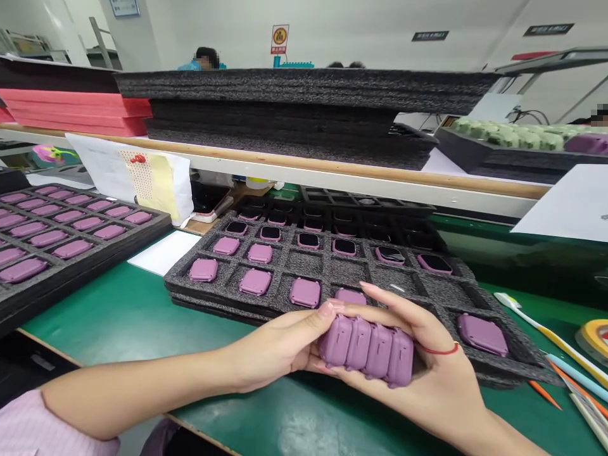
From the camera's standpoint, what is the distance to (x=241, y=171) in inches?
12.37

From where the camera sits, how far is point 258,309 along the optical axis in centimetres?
24.9

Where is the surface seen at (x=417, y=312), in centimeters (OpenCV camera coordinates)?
(7.7, 8.0, 16.9)

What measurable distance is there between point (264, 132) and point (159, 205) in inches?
11.70

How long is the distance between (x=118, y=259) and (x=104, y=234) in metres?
0.067

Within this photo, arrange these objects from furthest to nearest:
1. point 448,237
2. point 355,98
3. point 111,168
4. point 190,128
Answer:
point 448,237, point 111,168, point 190,128, point 355,98

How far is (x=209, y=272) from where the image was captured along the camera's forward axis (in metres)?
0.265

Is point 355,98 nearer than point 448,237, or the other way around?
point 355,98

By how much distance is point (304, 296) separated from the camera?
0.270 metres

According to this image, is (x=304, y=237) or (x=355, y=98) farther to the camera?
(x=304, y=237)

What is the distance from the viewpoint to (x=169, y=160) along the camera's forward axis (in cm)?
31.3

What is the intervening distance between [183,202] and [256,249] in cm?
20.6

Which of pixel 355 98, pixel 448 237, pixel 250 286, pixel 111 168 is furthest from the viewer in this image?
pixel 448 237

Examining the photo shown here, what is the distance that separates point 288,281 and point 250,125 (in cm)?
30.2

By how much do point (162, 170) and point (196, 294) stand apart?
0.301 metres

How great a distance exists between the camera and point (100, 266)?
270mm

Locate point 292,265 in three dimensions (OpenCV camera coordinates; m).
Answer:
(-0.022, 0.080, 0.333)

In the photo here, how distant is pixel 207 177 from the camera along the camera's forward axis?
24.23 inches

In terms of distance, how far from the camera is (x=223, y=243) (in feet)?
1.079

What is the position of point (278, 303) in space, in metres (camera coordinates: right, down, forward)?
(-0.033, 0.123, 0.247)

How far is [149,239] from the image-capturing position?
364 millimetres

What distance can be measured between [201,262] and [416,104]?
343 millimetres
